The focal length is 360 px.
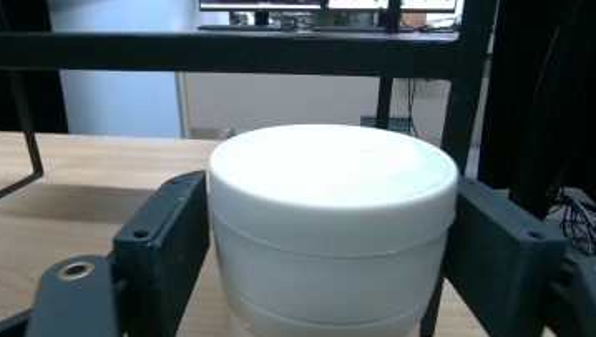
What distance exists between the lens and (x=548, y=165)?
1.167 meters

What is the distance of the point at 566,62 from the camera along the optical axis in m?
1.047

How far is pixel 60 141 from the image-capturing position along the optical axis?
21.00 inches

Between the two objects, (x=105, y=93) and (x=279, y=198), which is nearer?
(x=279, y=198)

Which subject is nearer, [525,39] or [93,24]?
[525,39]

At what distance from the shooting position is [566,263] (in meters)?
0.069

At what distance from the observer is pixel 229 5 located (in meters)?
1.683

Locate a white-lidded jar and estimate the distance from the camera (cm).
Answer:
[332,238], 6.3 cm

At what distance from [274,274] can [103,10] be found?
5.654 feet

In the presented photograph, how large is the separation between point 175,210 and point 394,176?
1.84 inches

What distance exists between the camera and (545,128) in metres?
1.126

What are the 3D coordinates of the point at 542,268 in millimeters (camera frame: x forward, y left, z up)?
(68, -45, -18)

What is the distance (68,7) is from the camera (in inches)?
57.14

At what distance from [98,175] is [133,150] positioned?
0.304 feet

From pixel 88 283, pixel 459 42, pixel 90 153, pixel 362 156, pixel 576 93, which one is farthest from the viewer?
pixel 576 93

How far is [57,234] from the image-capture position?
29.8 centimetres

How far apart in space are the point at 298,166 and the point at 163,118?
5.680ft

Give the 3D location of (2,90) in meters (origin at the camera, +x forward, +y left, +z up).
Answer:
(1.478, 1.252, 0.331)
